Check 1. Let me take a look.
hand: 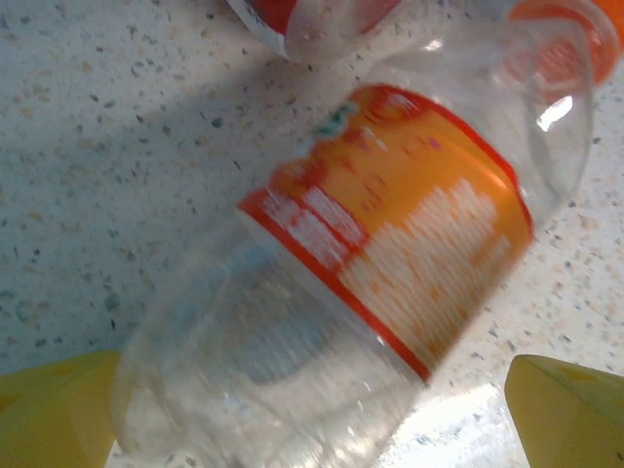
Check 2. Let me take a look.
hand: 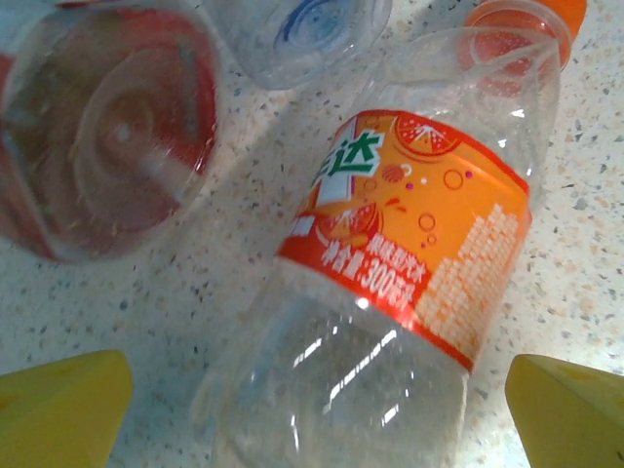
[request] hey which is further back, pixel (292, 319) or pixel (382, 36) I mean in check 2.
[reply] Pixel (382, 36)
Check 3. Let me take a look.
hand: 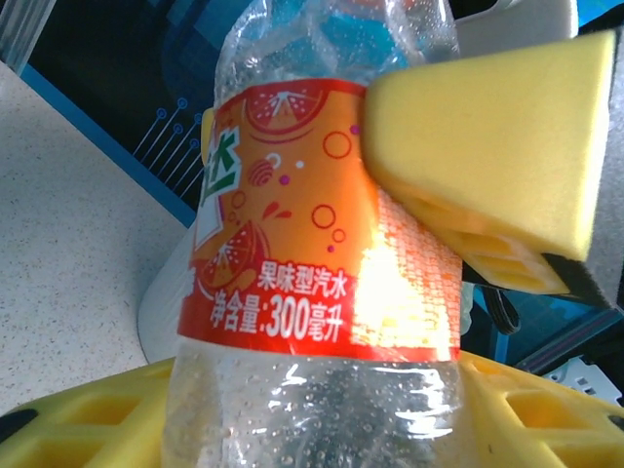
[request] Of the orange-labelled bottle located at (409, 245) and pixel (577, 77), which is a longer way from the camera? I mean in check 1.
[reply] Pixel (577, 77)
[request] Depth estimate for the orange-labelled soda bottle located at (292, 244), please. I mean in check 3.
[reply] 5.9 cm
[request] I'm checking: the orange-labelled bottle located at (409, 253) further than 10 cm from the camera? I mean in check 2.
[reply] No
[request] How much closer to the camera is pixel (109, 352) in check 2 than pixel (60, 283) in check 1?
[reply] 2.4 cm
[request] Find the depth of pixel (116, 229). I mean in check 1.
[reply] 11.3 cm
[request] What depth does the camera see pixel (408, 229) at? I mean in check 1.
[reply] 6.9 cm
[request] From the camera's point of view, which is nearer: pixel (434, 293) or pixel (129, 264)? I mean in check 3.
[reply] Pixel (434, 293)
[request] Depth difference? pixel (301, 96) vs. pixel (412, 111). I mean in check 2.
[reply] 5.6 cm
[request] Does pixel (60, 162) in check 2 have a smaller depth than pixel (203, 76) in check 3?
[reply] Yes
